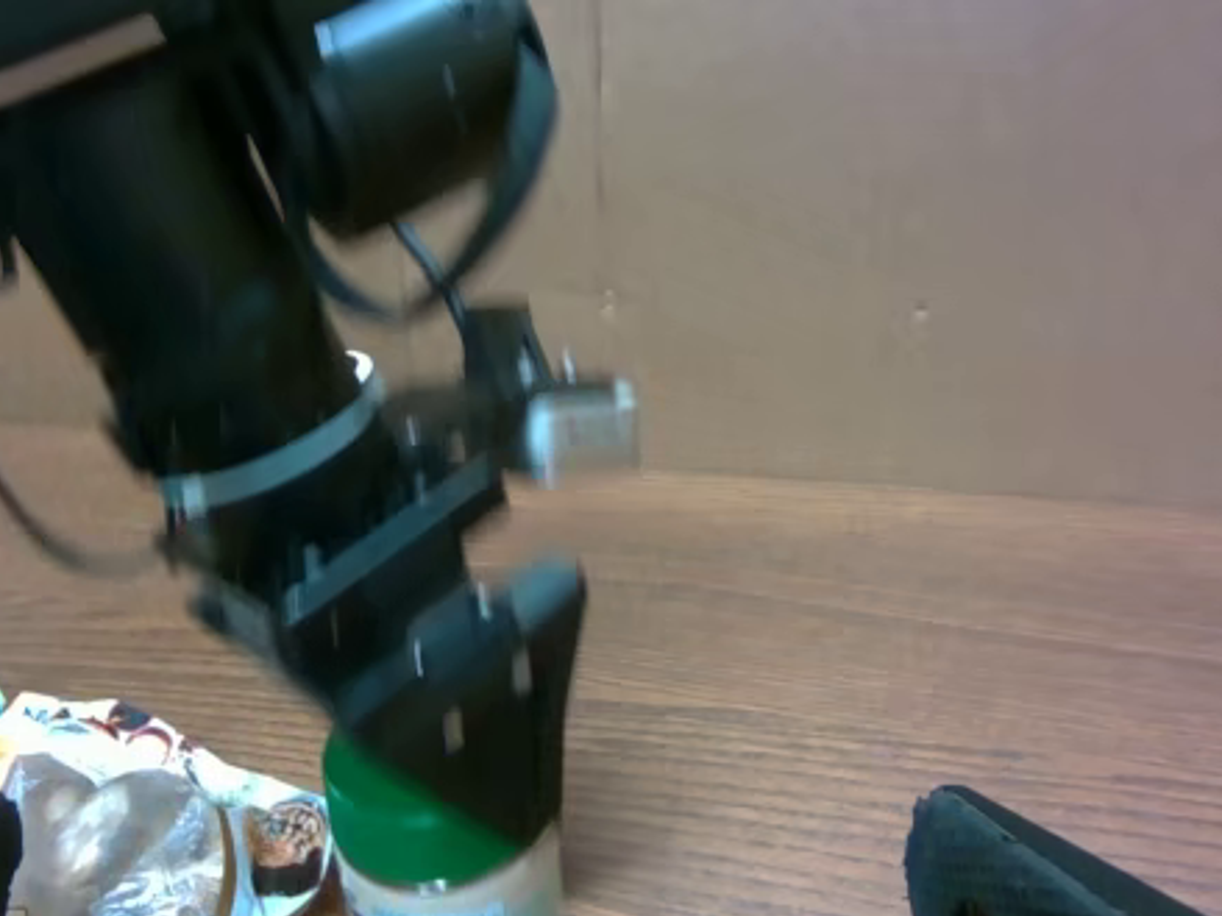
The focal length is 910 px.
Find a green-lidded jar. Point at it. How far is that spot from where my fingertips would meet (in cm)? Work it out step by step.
Where the fingertips would meet: pixel (477, 829), depth ~ 9.5 cm
Green-lidded jar: pixel (452, 892), depth ~ 25.1 cm
Ahead = object depth - fingertip depth = 25.1 - 9.5 = 15.6 cm
Right of the fingertips ~ -0.7 cm
Down from the fingertips ~ 7.5 cm
Distance = sqrt(ahead**2 + right**2 + down**2) = sqrt(15.6**2 + (-0.7)**2 + 7.5**2) = 17.3 cm
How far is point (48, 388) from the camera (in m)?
0.843
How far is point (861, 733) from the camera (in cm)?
37.7
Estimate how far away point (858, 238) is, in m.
0.536
